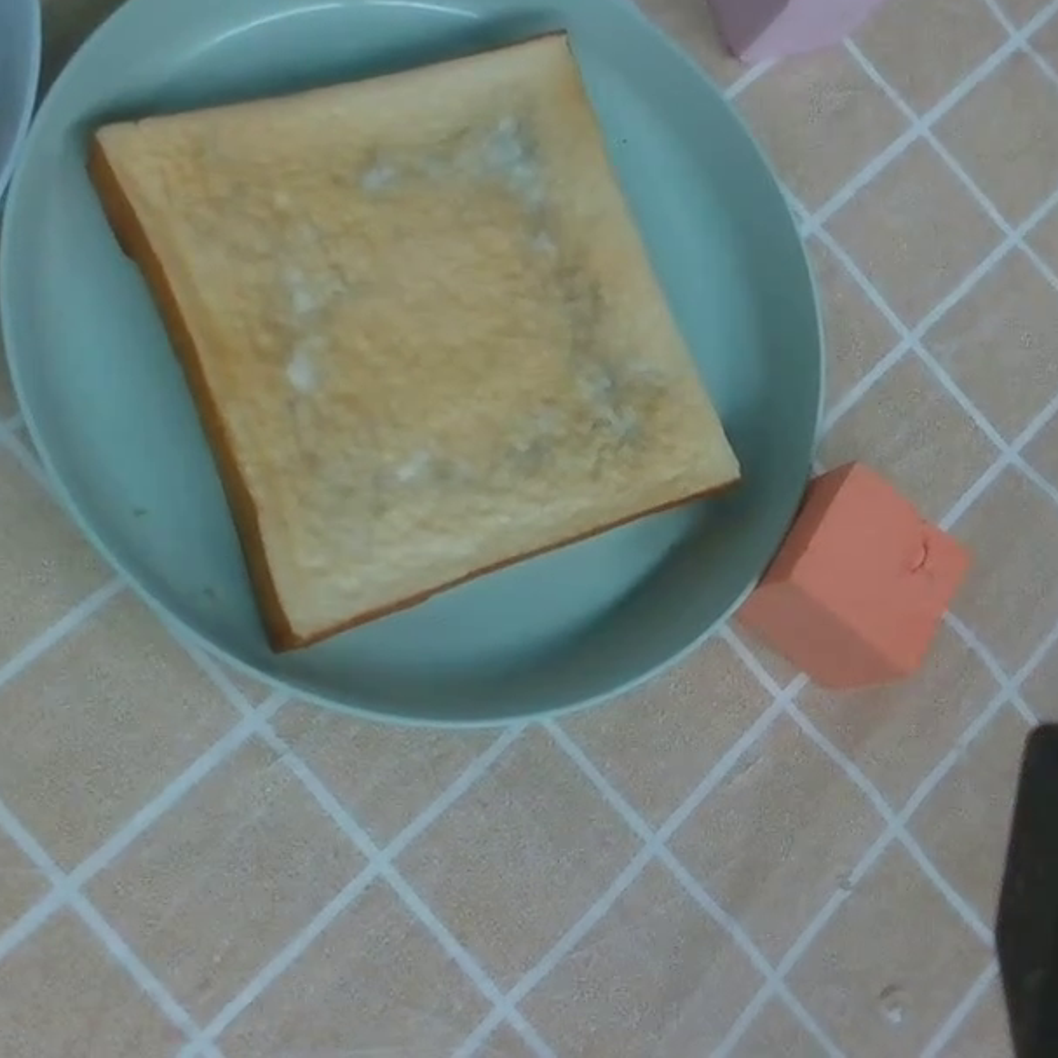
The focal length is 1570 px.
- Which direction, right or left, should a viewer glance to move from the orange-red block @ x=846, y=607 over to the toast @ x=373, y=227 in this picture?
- Left
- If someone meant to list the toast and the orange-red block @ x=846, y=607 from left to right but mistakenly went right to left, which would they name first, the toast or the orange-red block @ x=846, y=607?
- The orange-red block
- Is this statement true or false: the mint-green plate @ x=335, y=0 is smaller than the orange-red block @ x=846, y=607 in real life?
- False
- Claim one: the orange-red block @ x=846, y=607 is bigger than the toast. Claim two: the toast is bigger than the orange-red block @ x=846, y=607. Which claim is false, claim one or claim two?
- Claim one
